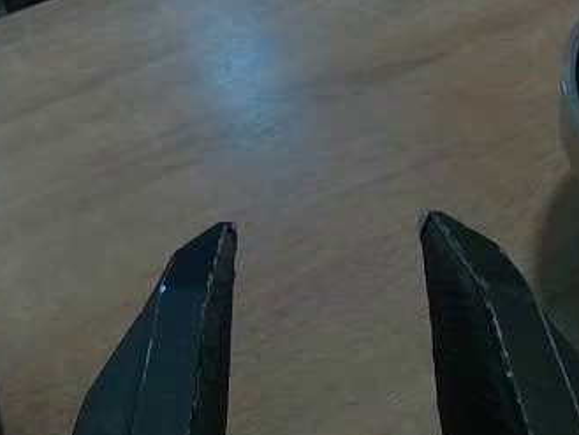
* **depth of the point at [446, 428] (mm):** 94
* **more distant: the point at [525, 370] or the point at [308, 319]:** point at [308, 319]
* **the point at [449, 400] distance from viewpoint (mm):** 93
* **range the point at [539, 351] to the point at [446, 428] (mm):** 22
* **farthest of the point at [539, 351] and the point at [458, 29]:** point at [458, 29]
